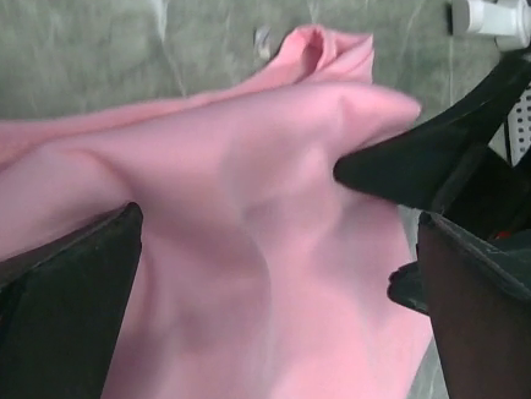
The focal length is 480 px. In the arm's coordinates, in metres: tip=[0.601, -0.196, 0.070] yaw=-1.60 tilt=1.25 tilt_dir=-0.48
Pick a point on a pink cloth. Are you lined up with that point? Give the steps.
Pink cloth: at (291, 356)
Going straight down, the gripper lands at: (214, 220)
Error right in the image ≈ 0.045 m
Error up in the image ≈ -0.054 m
Image right, in the arm's axes = (cos(yaw), sin(yaw)) = (cos(-1.60), sin(-1.60)) = (-0.029, -1.000)
Image up, in the arm's axes = (-sin(yaw), cos(yaw)) = (1.000, -0.029)
Move = error right * image right + error up * image up = 0.045 * (-0.029, -1.000) + (-0.054) * (1.000, -0.029) = (-0.055, -0.043) m
Goal = tip + move = (0.601, -0.196) + (-0.055, -0.043) = (0.546, -0.239) m
Length of the move = sqrt((-0.055)^2 + (-0.043)^2) = 0.070 m
Lined up (within 0.02 m)? 0.070 >= 0.02, so no
